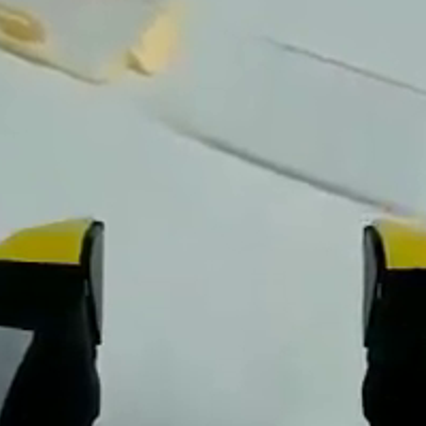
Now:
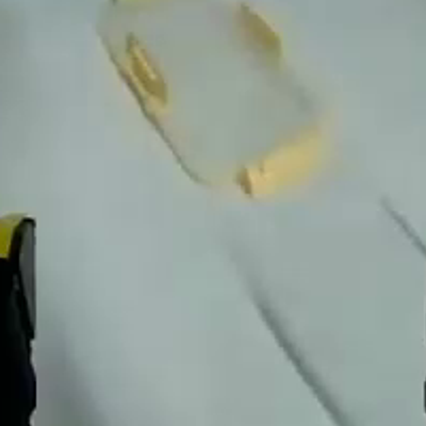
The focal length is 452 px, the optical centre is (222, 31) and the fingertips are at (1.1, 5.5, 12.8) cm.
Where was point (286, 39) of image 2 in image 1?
out of view
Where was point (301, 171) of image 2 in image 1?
[176, 41]
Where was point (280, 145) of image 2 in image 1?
[144, 31]
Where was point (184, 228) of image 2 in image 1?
[108, 117]
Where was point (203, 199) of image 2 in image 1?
[107, 91]
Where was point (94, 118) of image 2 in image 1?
out of view
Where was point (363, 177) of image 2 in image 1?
[228, 28]
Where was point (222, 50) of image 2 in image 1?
out of view
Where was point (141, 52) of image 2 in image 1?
[7, 11]
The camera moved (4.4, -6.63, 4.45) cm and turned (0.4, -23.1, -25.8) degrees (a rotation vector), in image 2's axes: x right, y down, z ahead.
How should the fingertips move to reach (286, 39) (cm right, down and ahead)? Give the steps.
Match in image 1: out of view, so can't triangulate
Depth by eye ≈ 37.8 cm
Right of the camera = (x - centre x) * depth / focal length = (286 - 222) * 37.8 / 452 = 5.4 cm
Down from the camera = (y - centre y) * depth / focal length = (39 - 31) * 37.8 / 452 = 0.7 cm
Offset = (right, down, depth) - fingertips = (5.4, 0.7, 37.8) - (1.1, 5.5, 12.8) = (4.3, -4.8, 25.0) cm
Is that point where the fingertips would close? no
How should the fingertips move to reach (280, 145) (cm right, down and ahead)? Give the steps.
Match in image 1: (144, 31)
Lens distortion: small
Corrected for the turn = (144, 31) rotated by (-0.4, 23.1, 25.8) degrees = (330, 41)
Shift in y = 41 - 145 = -104 px
Pixels from centre = 41 - 31 = 10 px
Depth = (focal length * move down - pixels from centre * move ahead) / shift = (452 * (-6.63) - 10 * 4.45) / (-104) = (-2996.76 - 44.5) / (-104) = -3041.26 / (-104) = 29.2 cm
Right of the camera ≈ 3.8 cm
Down from the camera ≈ 7.6 cm
Offset = (right, down, depth) - fingertips = (3.8, 7.6, 29.2) - (1.1, 5.5, 12.8) = (2.7, 2.1, 16.4) cm
Is that point where the fingertips would close? no
